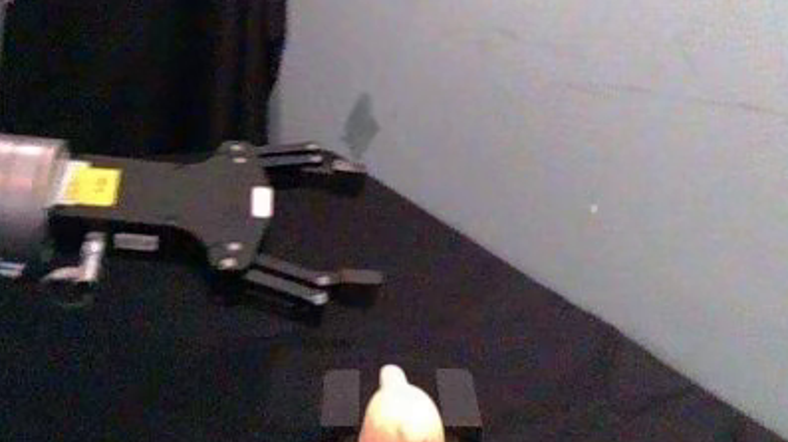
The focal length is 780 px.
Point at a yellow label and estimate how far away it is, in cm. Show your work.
Pixel: (94, 185)
Opposite edges: (68, 186), (118, 186)
Apparent size = 118 - 68 = 50 px
Real size: about 2.2 cm
Distance from the camera = focal length * real size / apparent size = 780 * 2.2 / 50 = 34.3 cm
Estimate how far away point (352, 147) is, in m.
0.876
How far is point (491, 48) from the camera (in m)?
0.655
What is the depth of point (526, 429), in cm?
43.5
